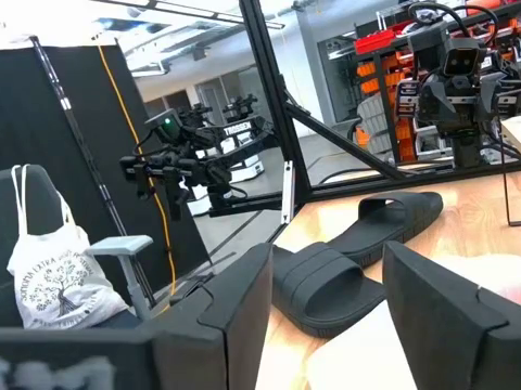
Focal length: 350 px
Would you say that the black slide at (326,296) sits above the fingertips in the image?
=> no
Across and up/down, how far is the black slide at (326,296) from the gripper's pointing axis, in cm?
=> right: 2.8 cm, down: 19.2 cm
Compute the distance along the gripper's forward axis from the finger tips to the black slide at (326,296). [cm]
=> approx. 24.4 cm
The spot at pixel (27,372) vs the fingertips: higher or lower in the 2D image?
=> lower
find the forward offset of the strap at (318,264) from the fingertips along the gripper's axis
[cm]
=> approx. 27.9 cm
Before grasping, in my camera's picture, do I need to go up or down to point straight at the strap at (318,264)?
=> down
